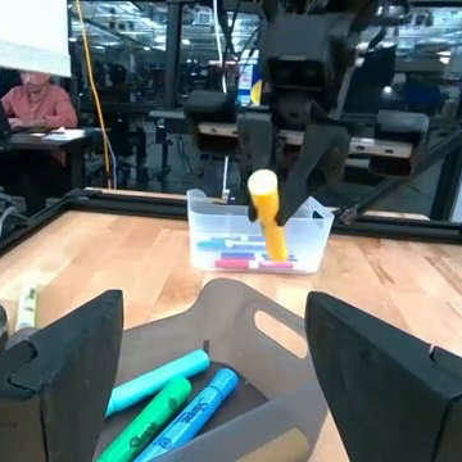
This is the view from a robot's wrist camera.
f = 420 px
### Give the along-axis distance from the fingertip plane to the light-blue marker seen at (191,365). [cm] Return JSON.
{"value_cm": 19}

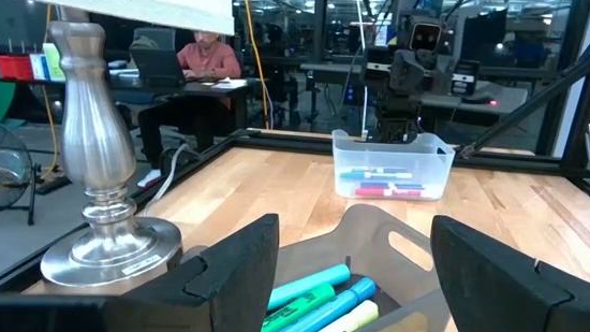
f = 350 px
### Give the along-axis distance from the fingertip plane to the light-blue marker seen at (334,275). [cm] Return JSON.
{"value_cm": 20}

